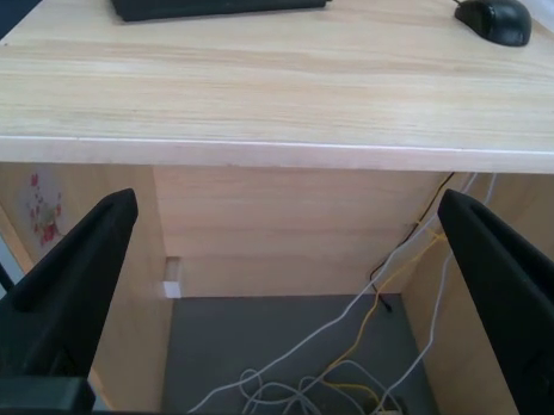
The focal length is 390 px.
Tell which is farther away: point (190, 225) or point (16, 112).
point (190, 225)
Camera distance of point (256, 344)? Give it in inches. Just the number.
44.5
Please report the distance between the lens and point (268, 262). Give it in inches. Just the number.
43.5
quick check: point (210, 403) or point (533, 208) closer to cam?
point (533, 208)
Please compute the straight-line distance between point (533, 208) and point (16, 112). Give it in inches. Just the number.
33.7
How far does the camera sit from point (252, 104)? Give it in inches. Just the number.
10.9
